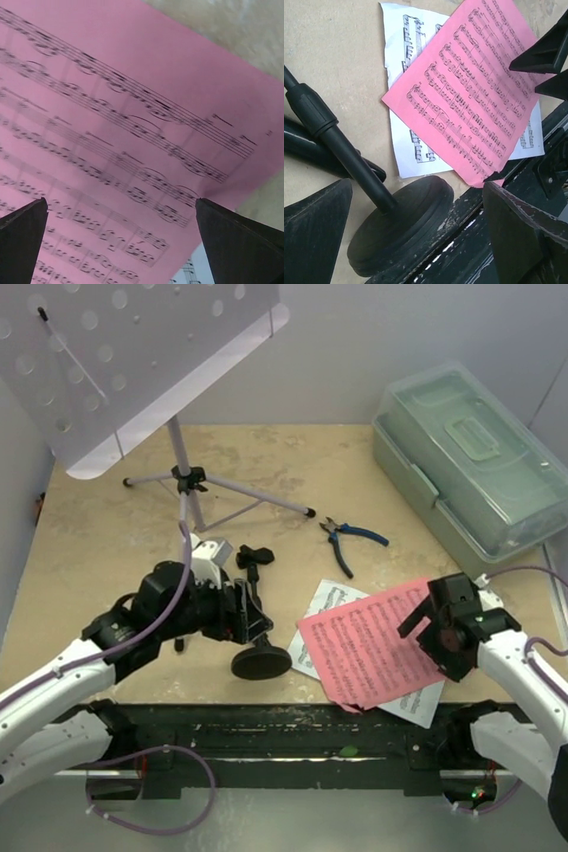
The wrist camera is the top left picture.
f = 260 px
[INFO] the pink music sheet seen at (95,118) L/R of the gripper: left
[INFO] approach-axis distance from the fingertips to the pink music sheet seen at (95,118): 4.0 cm
